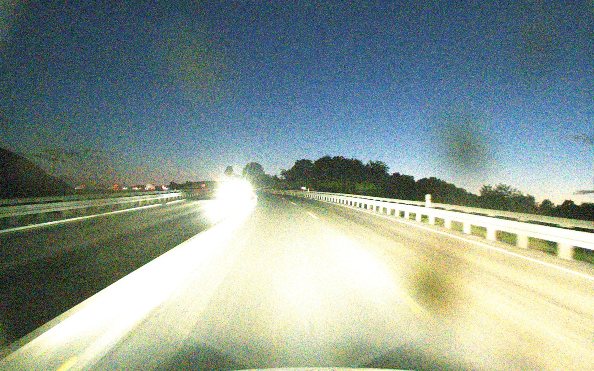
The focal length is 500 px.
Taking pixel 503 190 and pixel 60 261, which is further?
pixel 503 190

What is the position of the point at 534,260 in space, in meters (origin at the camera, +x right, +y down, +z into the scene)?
(4.89, 1.57, 10.52)

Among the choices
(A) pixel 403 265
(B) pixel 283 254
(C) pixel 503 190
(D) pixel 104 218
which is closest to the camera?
(A) pixel 403 265

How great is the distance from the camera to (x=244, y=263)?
9.72 m

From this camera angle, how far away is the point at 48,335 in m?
3.35

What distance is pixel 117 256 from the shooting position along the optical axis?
1044 cm

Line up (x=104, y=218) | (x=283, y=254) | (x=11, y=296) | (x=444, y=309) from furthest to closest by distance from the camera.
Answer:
(x=104, y=218) → (x=283, y=254) → (x=11, y=296) → (x=444, y=309)

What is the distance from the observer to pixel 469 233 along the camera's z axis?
16.5 metres

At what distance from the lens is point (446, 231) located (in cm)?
1712

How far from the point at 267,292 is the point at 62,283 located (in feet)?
10.4

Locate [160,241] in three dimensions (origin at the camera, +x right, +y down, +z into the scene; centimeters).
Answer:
(-373, 149, 1318)

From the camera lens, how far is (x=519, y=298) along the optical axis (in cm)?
692

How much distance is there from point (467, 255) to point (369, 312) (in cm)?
585

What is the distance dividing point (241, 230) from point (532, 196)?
7012cm

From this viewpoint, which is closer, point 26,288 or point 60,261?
point 26,288

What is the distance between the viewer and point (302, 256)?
424 inches

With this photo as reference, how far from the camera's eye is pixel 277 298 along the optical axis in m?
6.72

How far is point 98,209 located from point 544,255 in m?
20.2

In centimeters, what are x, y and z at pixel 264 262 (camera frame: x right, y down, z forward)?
(-75, 152, 989)

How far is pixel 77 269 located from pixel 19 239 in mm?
5720

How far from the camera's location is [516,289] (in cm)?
760

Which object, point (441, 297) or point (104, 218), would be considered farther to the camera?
point (104, 218)

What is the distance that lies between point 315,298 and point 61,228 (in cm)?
1299
